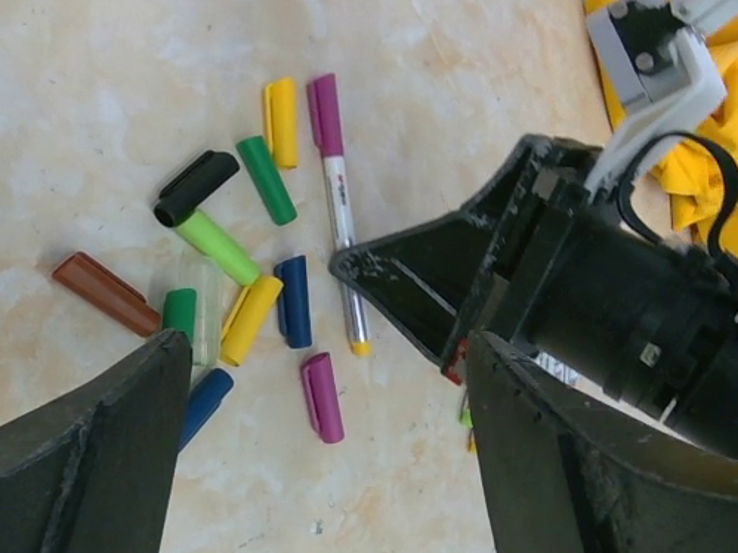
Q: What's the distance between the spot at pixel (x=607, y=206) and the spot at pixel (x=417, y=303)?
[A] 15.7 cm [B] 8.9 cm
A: B
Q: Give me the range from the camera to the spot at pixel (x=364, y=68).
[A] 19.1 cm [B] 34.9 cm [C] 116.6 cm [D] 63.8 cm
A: B
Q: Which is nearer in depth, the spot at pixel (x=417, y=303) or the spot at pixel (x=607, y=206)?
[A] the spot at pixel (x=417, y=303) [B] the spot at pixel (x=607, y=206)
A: B
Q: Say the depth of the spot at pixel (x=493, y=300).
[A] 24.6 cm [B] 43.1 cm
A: A
